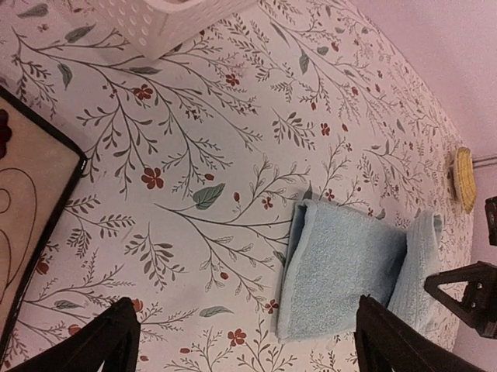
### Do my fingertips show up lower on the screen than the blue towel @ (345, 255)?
yes

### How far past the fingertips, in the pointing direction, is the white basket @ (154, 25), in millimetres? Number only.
134

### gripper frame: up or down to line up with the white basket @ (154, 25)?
up

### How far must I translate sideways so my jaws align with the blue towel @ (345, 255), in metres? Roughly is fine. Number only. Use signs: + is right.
0.12

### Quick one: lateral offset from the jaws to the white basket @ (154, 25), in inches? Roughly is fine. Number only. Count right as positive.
-3

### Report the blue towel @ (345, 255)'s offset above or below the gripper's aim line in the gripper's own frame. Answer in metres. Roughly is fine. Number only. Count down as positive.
0.12

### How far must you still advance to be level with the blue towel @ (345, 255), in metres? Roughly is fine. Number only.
0.16

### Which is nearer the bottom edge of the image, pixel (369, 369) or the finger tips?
pixel (369, 369)

